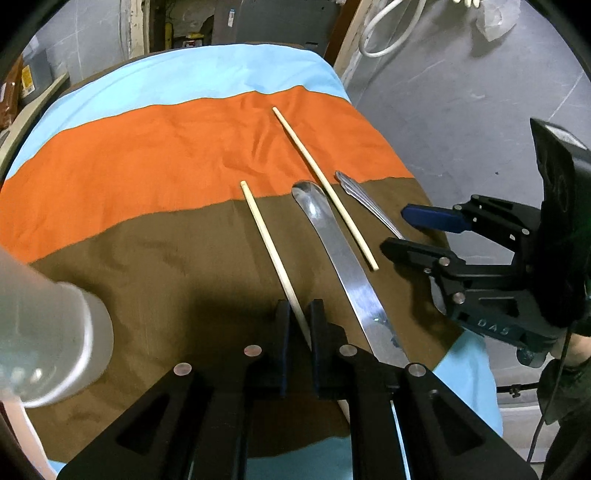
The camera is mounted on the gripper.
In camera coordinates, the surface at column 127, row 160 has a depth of 14 cm.
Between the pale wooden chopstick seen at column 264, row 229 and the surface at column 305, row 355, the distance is 8 cm.
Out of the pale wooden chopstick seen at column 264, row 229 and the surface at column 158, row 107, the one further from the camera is the surface at column 158, row 107.
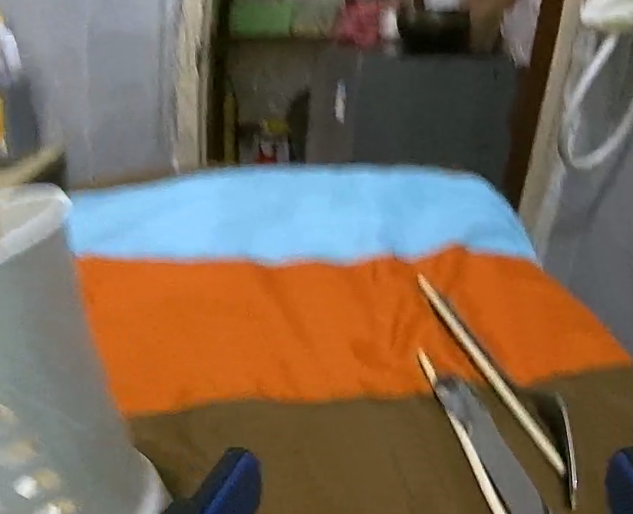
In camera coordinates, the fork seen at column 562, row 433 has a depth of 20 cm.
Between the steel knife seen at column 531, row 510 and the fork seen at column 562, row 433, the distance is 5 cm.
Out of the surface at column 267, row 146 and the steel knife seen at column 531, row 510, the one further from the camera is the surface at column 267, row 146.
